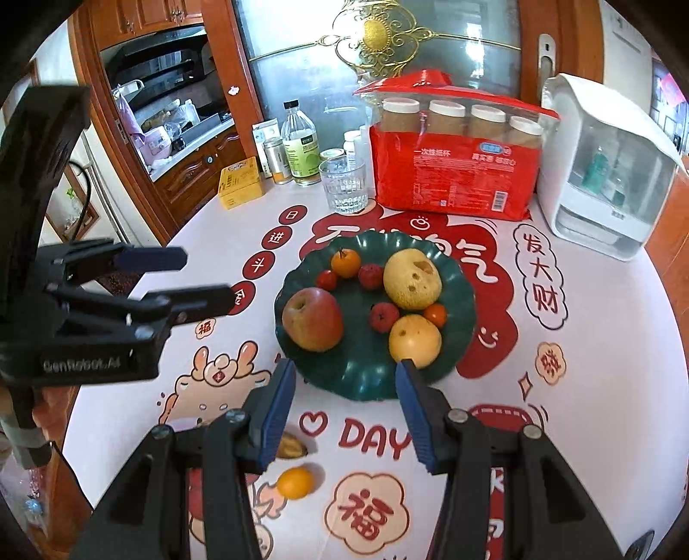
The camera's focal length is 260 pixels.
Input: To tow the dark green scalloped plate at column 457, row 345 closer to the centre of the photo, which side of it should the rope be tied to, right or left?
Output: left
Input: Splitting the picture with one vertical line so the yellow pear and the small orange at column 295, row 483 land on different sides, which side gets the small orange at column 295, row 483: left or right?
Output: left
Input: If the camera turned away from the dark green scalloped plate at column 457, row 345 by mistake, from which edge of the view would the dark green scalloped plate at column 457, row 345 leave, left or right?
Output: right
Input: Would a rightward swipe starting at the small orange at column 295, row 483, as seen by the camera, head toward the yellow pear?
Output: yes
